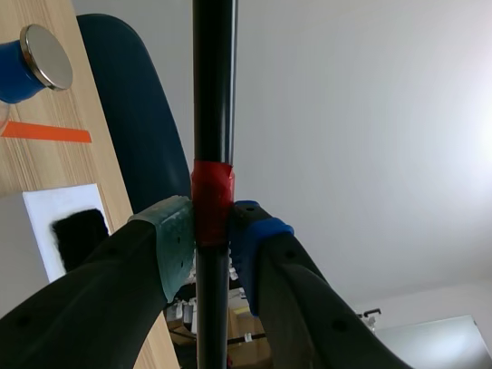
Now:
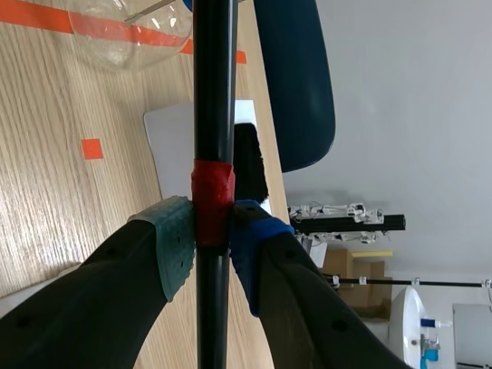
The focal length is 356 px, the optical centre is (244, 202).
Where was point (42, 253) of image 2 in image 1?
out of view
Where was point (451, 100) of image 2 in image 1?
[295, 160]
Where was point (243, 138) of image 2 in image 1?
[87, 227]
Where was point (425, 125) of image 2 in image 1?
[278, 183]
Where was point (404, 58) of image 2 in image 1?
[251, 126]
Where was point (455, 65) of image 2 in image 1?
[293, 131]
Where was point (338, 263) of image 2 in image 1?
hidden
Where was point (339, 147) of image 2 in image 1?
hidden
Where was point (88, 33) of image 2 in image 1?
out of view
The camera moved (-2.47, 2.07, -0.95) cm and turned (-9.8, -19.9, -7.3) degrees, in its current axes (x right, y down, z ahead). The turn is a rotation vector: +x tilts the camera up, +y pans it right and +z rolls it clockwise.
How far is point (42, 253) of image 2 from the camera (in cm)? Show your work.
Same point in image 1: out of view, so can't triangulate
Estimated depth ≈ 28.9 cm
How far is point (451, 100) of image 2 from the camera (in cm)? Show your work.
Same point in image 1: (295, 160)
Lens distortion: small
With the camera's turn undone = (295, 160) rotated by (9.8, 19.9, 7.3) degrees = (449, 103)
Parallax in y = 103 − 100 = 3 px, too small to triangulate
Estimated depth ≈ 141.6 cm
